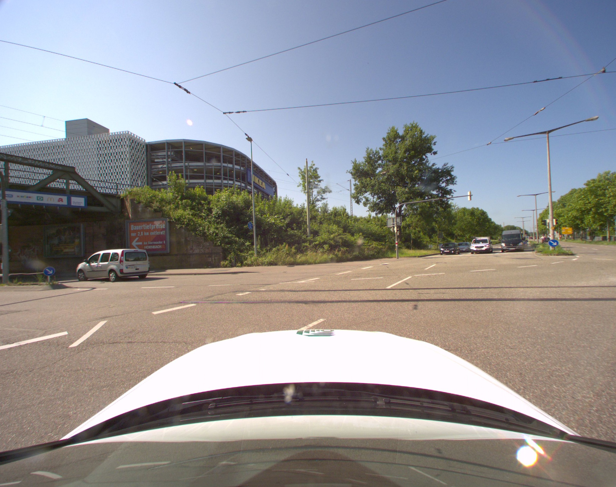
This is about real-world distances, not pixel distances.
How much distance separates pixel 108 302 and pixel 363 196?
124 ft

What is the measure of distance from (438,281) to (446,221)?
4499 centimetres

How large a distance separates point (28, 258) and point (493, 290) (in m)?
34.2

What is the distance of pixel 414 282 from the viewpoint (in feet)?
27.4

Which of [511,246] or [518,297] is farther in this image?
[511,246]

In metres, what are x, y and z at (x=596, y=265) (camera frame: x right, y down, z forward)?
(13.31, 1.07, 10.80)

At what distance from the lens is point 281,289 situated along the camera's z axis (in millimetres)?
8263

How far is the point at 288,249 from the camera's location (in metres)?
19.6

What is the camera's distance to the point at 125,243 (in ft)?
64.0

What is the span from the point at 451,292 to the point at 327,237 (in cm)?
1553

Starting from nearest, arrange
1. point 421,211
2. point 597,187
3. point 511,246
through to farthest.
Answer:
point 511,246 → point 421,211 → point 597,187

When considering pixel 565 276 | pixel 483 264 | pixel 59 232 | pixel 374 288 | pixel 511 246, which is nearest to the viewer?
pixel 374 288

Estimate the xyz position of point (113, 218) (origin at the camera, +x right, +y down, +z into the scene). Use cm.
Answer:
(-1731, -201, 2009)

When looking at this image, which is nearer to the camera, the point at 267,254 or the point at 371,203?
the point at 267,254

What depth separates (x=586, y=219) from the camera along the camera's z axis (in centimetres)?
5097

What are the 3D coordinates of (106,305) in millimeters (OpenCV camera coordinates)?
(-6141, 1869, 6864)

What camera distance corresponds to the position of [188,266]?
18629 millimetres

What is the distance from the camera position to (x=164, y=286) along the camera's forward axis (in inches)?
400

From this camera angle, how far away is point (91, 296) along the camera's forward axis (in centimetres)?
854

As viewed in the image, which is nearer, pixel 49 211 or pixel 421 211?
pixel 49 211

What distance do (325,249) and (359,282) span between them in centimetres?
1175

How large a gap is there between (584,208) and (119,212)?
70.4 meters

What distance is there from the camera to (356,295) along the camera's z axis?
6675mm
